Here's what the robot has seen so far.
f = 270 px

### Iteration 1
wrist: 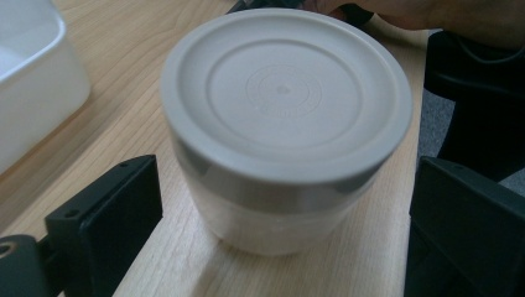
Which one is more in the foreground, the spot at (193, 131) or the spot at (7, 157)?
the spot at (193, 131)


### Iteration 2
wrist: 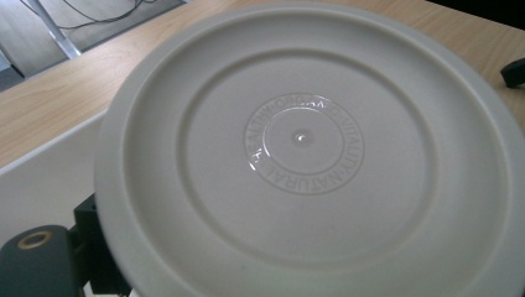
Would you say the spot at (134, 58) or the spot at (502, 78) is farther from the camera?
The spot at (134, 58) is the more distant one.

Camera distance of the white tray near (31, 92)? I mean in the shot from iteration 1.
Maybe 5.6 inches.

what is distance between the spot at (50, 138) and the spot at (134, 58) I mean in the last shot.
5.2 inches

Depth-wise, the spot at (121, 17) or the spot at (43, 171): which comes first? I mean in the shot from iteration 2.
The spot at (43, 171), I think.

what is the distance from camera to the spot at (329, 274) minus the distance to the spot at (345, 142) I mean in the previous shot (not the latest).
Roughly 2.2 inches farther from the camera.

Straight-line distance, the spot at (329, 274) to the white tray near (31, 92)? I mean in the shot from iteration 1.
About 7.1 inches apart.

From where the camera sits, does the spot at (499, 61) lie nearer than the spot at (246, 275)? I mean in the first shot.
No

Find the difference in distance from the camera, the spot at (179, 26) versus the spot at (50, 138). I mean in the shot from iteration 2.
My estimate is 4.0 inches.

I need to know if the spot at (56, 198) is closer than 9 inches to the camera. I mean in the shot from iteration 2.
Yes

